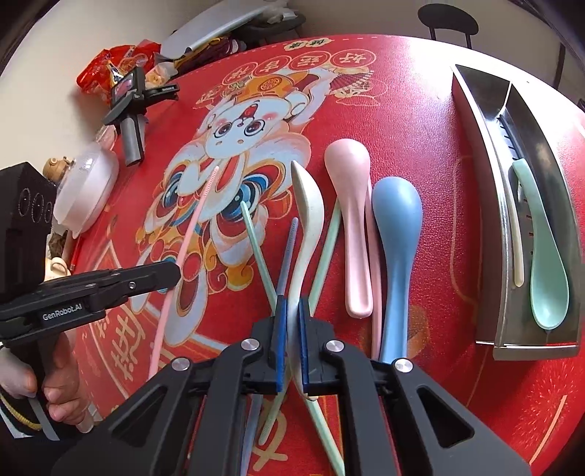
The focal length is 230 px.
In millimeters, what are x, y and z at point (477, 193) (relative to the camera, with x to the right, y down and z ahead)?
(150, -41, 131)

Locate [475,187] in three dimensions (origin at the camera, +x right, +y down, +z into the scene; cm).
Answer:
(15.0, -4.6, 13.3)

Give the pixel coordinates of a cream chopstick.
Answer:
[516,249]

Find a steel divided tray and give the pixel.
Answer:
[492,244]

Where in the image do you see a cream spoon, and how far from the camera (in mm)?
[309,216], 125 mm

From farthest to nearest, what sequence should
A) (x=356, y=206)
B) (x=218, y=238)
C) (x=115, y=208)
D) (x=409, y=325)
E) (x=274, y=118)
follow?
(x=115, y=208) → (x=274, y=118) → (x=218, y=238) → (x=356, y=206) → (x=409, y=325)

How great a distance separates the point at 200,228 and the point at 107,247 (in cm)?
22.2

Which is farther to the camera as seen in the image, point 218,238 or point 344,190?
point 218,238

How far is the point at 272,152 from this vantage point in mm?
214

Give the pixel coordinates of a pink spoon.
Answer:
(349, 205)

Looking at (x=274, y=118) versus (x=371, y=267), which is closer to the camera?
(x=371, y=267)

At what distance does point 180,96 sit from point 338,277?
544mm

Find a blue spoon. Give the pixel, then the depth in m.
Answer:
[397,227], 0.132 m

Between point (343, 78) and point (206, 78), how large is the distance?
13.99 inches

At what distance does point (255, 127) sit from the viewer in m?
0.24

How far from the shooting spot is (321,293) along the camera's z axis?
14.9 cm

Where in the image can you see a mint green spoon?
(545,271)

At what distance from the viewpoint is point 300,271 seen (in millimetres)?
123

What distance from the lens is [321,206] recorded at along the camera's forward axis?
0.418 feet

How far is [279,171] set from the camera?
0.660ft

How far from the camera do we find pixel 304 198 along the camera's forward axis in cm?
12.7

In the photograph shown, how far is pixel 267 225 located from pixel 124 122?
1.204 feet

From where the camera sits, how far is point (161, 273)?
0.14m
